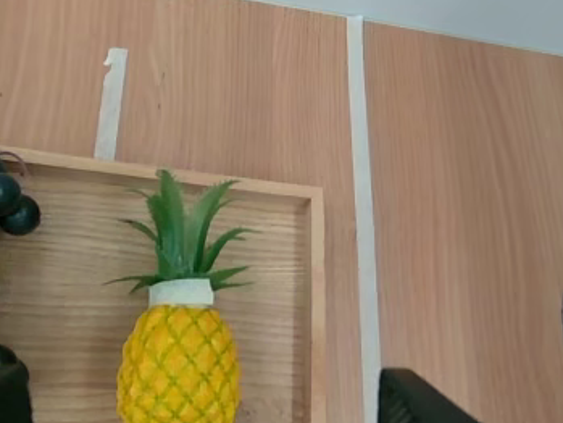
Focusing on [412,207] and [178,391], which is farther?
[412,207]

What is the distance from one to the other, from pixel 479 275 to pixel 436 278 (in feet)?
0.105

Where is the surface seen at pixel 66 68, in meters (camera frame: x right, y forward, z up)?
(-0.134, 0.390, 0.089)

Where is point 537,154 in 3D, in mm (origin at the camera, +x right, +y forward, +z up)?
(188, 459, 42)

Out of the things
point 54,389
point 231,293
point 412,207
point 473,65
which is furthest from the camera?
point 473,65

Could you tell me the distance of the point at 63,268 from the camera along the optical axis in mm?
337

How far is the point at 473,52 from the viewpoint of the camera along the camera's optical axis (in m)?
0.481

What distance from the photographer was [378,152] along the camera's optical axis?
425 millimetres

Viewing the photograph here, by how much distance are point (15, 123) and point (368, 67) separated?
240 millimetres

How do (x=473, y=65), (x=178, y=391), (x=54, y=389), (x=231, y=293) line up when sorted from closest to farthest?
1. (x=178, y=391)
2. (x=54, y=389)
3. (x=231, y=293)
4. (x=473, y=65)

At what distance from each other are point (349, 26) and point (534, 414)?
0.955 feet

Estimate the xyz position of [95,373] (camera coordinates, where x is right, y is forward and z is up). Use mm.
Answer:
(-96, 321, -84)

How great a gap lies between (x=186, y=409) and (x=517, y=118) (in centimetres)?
33.0

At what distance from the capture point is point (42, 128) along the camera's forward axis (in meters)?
0.372

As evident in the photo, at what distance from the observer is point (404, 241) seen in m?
0.405

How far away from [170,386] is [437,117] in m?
0.279

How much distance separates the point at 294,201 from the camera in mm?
377

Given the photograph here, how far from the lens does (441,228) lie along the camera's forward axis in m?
0.415

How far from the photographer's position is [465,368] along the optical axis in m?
0.382

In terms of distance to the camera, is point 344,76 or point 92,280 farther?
point 344,76

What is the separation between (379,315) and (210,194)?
135 millimetres

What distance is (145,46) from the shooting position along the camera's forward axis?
0.411 m
